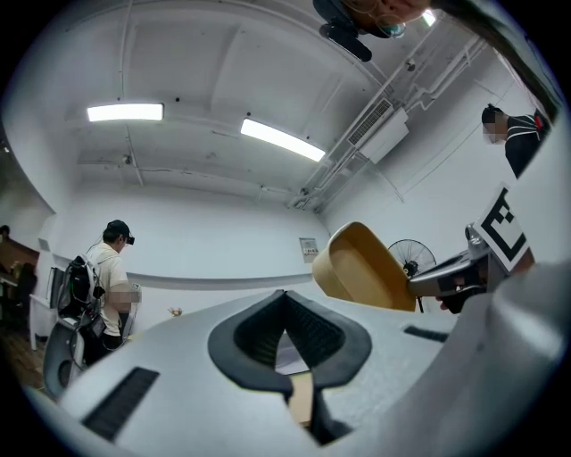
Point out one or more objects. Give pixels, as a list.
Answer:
- container (361, 268)

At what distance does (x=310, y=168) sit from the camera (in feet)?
8.613

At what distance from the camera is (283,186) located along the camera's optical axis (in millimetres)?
2793

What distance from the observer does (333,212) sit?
3.297 meters

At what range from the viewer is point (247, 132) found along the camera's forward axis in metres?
1.398

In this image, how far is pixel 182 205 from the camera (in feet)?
6.598

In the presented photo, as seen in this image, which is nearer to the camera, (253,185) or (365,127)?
(365,127)

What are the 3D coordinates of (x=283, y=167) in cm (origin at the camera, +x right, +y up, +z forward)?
(-3.4, 118.0, 252.1)

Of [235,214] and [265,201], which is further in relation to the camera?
[265,201]

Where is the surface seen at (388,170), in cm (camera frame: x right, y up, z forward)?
(200.5, 110.6, 211.1)

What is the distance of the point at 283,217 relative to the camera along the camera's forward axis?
2.988 metres

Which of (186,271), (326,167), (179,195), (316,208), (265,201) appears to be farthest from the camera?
(316,208)

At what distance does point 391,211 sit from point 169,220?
3820 mm

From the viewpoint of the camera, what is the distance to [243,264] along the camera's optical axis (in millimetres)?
2077

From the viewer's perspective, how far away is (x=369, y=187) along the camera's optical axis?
2466 mm

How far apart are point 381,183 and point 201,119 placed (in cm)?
321.4

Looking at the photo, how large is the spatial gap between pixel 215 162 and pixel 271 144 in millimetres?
1049

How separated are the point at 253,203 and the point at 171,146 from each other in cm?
186.2
